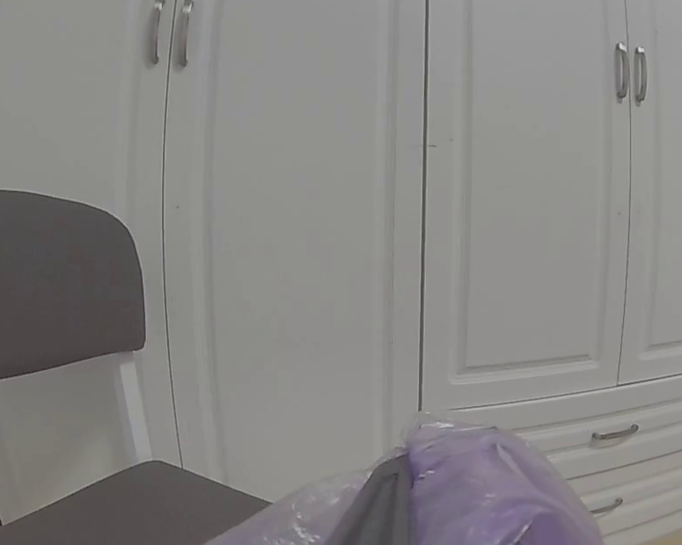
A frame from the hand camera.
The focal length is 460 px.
(1) the depth at the point at x=526, y=224?
Solution: around 0.713 m
(2) i need the depth for the point at x=504, y=226
Solution: around 0.711 m
(3) Please estimate how far the point at x=212, y=415 lies from the point at x=504, y=226.
Solution: around 0.566 m
(4) How far is the point at x=212, y=415 from where the picture was taken?
Solution: around 0.727 m
